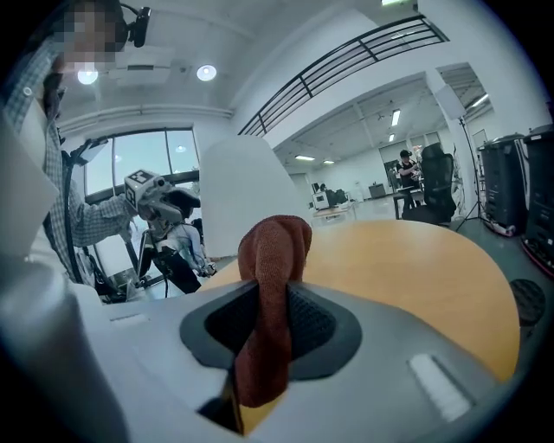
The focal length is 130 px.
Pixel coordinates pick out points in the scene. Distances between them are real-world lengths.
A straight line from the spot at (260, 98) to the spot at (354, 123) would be 259 centimeters long.
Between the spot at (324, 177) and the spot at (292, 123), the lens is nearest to the spot at (292, 123).
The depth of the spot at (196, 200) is 28 centimeters.
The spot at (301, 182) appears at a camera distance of 588 centimeters.
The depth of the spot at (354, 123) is 247 centimeters.
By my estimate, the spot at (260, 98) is 285 centimeters from the camera.
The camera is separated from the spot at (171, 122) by 283 centimeters.
